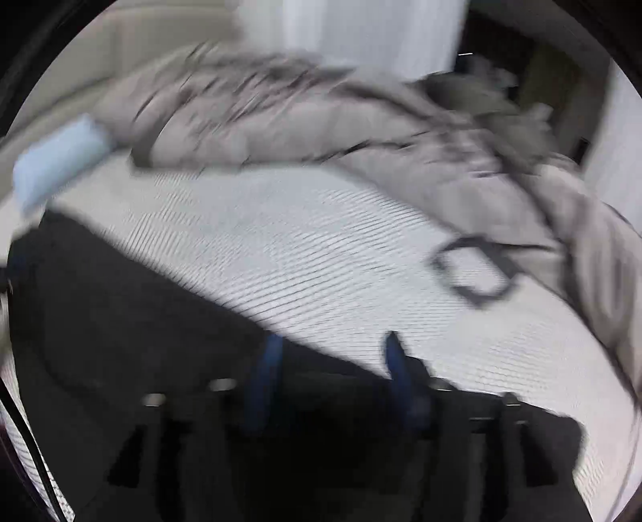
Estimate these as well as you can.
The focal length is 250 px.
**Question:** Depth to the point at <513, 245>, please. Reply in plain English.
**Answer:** The image puts the point at <513, 245> at a depth of 0.377 m.

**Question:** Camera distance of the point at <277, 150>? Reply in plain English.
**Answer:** Seen from the camera, the point at <277, 150> lies at a depth of 0.464 m.

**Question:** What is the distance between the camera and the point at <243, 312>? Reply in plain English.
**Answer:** The z-distance from the camera to the point at <243, 312> is 0.229 m.

